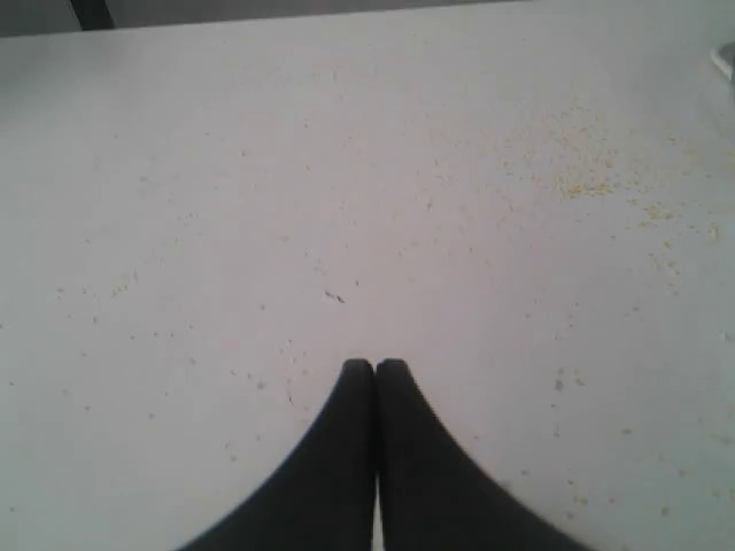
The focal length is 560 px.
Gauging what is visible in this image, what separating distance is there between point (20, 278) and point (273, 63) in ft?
1.065

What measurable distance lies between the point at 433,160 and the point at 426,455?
1.205 ft

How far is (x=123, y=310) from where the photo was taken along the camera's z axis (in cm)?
33.8

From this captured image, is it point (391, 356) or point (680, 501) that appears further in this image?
point (391, 356)

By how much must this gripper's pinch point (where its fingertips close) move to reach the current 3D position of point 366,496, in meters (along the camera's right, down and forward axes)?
(-0.001, 0.000, -0.045)

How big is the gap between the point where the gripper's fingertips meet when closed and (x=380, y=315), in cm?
20.0

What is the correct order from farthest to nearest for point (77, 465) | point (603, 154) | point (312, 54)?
point (312, 54) > point (603, 154) > point (77, 465)

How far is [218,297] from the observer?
339mm

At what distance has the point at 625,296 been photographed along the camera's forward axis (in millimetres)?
316

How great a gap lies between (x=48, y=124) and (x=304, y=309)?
35.5cm

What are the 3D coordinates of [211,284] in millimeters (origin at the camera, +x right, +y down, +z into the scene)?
(-95, 21, 349)

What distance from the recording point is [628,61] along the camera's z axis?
51.7 cm

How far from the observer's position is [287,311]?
326 millimetres

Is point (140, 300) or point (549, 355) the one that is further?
point (140, 300)

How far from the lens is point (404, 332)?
0.308m

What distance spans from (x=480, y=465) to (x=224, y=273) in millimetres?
191

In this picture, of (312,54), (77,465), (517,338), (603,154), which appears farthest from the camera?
(312,54)

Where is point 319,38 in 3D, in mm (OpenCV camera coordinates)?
(-49, -229, 614)

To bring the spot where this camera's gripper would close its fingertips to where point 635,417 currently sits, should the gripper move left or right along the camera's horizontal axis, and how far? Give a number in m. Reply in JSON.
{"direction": "right", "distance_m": 0.122}

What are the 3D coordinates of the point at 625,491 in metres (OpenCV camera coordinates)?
(0.107, 0.100, 0.236)

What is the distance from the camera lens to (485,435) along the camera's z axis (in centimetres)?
25.9

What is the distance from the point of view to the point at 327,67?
565 millimetres

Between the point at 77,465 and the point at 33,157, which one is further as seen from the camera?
the point at 33,157

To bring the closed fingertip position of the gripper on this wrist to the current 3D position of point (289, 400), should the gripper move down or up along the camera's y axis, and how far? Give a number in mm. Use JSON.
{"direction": "down", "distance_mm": 43}

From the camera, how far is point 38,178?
0.455 m

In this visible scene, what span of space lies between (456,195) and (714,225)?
160 millimetres
